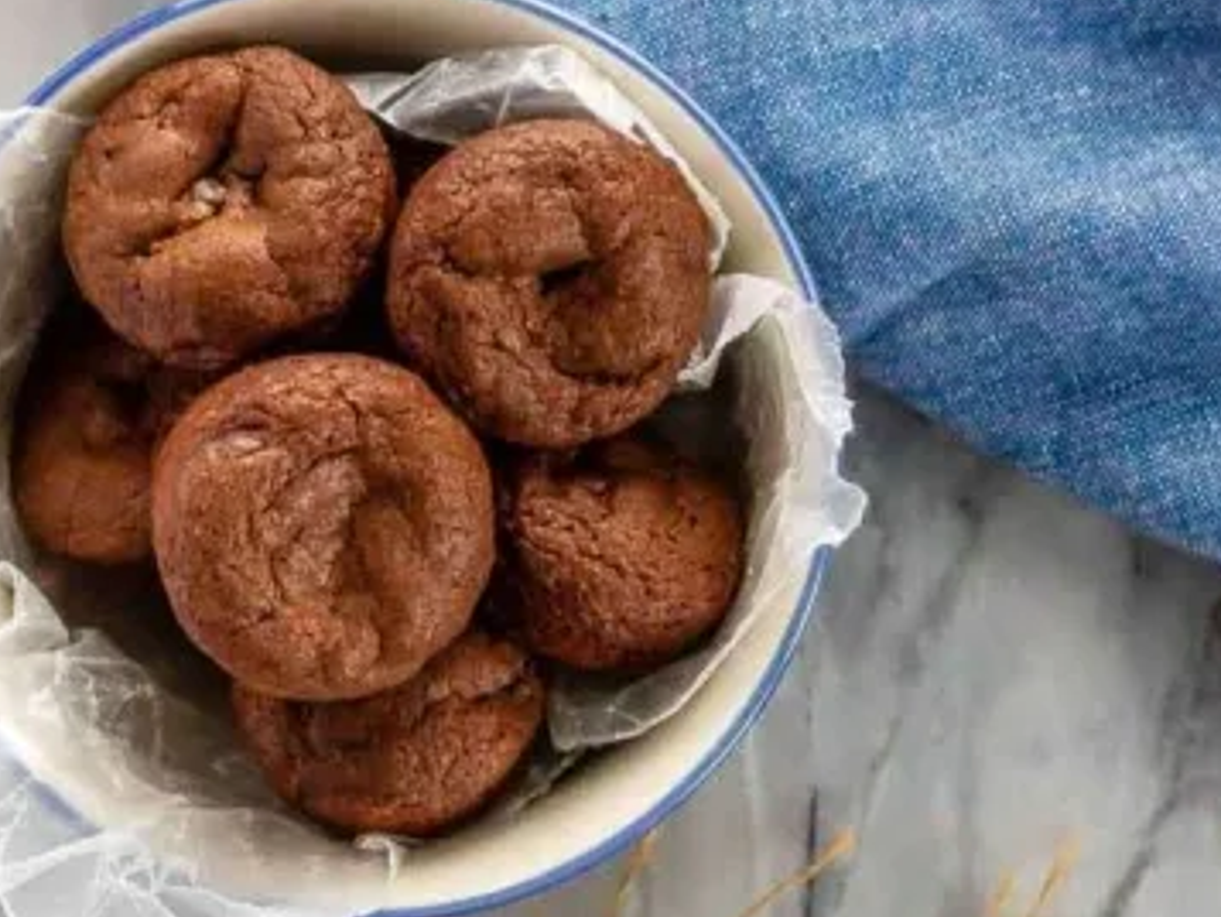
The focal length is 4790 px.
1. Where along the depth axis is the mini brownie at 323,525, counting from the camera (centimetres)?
60.4 centimeters or so.
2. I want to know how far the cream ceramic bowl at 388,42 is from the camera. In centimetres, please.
I'd say 64.1 centimeters.
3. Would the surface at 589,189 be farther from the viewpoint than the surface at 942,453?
nope
